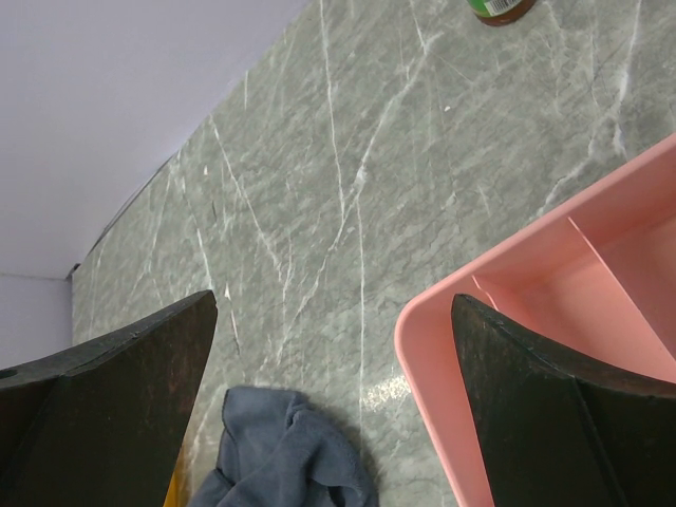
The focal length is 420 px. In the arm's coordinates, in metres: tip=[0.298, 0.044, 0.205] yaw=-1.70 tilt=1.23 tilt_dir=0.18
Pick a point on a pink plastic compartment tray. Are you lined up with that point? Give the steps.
Pink plastic compartment tray: at (585, 277)
Where the gripper would land, going straight down: (520, 328)
Gap right in the picture ~ 0.045 m
Gap up in the picture ~ 0.031 m
Picture right, in the arm's axes = (cos(yaw), sin(yaw)) = (cos(-1.70), sin(-1.70)) = (-0.129, -0.992)
Picture up, in the arm's axes = (-sin(yaw), cos(yaw)) = (0.992, -0.129)
Move = gap right * picture right + gap up * picture up = 0.045 * (-0.129, -0.992) + 0.031 * (0.992, -0.129) = (0.025, -0.049) m
Target = tip + move = (0.298, 0.044) + (0.025, -0.049) = (0.323, -0.005) m
Distance to move = sqrt(0.025**2 + (-0.049)**2) = 0.055 m
Lined up (within 0.02 m)? 0.055 >= 0.02, so no
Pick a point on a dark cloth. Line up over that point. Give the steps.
Dark cloth: at (285, 456)
Where the gripper would land, going straight down: (520, 328)
Gap right in the picture ~ -0.195 m
Gap up in the picture ~ -0.107 m
Picture right, in the arm's axes = (cos(yaw), sin(yaw)) = (cos(-1.70), sin(-1.70)) = (-0.129, -0.992)
Picture up, in the arm's axes = (-sin(yaw), cos(yaw)) = (0.992, -0.129)
Move = gap right * picture right + gap up * picture up = -0.195 * (-0.129, -0.992) + (-0.107) * (0.992, -0.129) = (-0.081, 0.207) m
Target = tip + move = (0.298, 0.044) + (-0.081, 0.207) = (0.217, 0.251) m
Distance to move = sqrt((-0.081)**2 + 0.207**2) = 0.222 m
Lined up to begin with (within 0.02 m)? 0.222 >= 0.02, so no
